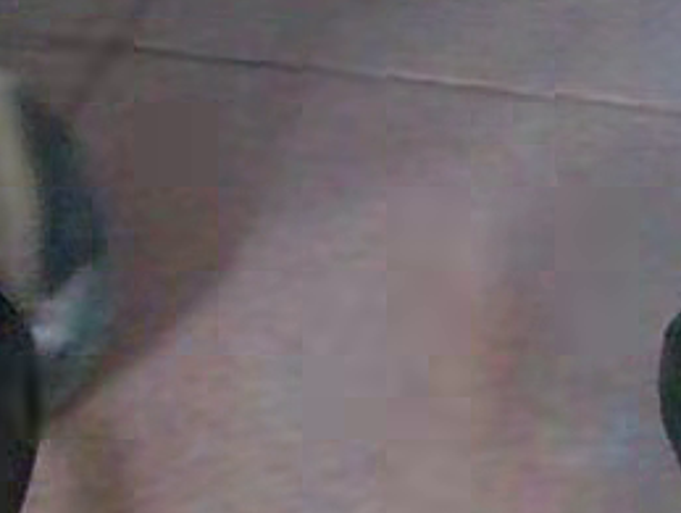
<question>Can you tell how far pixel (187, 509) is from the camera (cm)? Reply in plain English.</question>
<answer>The camera sees pixel (187, 509) at a depth of 14.6 centimeters.</answer>
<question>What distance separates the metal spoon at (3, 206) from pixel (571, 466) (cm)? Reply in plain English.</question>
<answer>The metal spoon at (3, 206) and pixel (571, 466) are 9.8 centimeters apart.</answer>
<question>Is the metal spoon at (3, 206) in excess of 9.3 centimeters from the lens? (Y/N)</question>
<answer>Y.</answer>
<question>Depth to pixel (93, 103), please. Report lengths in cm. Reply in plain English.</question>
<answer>Pixel (93, 103) appears at a camera distance of 22.5 centimeters.</answer>
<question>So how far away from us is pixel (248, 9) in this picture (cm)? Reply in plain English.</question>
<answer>The estimated depth of pixel (248, 9) from the camera is 25.7 centimeters.</answer>
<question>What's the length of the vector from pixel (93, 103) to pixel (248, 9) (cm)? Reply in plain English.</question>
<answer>The straight-line distance between pixel (93, 103) and pixel (248, 9) is 5.2 centimeters.</answer>
